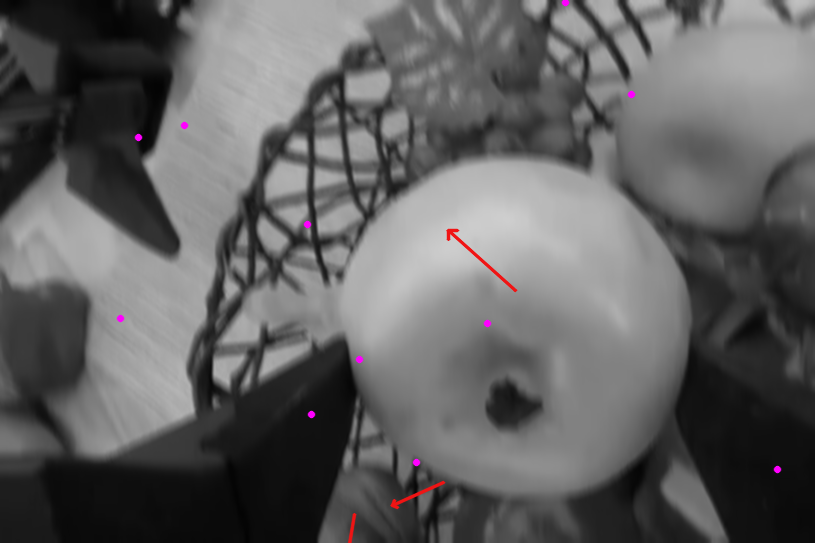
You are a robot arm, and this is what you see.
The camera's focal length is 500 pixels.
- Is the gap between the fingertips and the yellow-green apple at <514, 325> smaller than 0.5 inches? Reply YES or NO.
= NO
